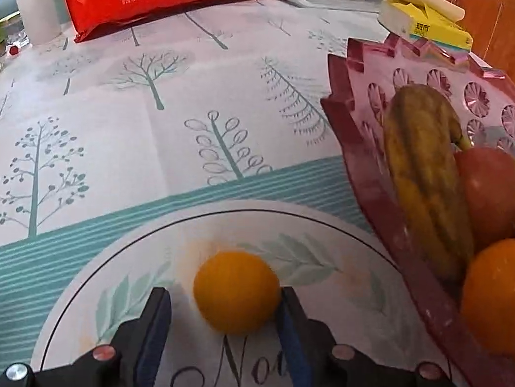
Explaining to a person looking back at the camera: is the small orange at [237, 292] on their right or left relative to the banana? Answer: Right
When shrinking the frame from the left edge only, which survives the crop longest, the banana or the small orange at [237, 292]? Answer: The banana
